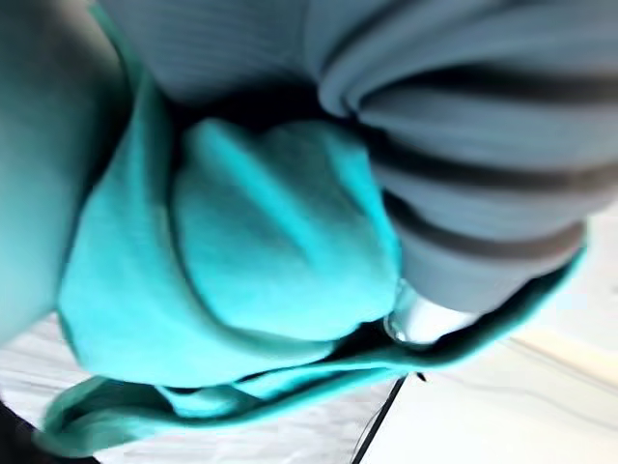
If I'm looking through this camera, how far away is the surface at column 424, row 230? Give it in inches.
3.3 inches
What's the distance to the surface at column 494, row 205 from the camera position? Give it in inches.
2.8 inches
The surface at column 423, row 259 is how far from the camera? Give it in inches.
3.5 inches
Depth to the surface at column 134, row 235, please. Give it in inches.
3.5 inches
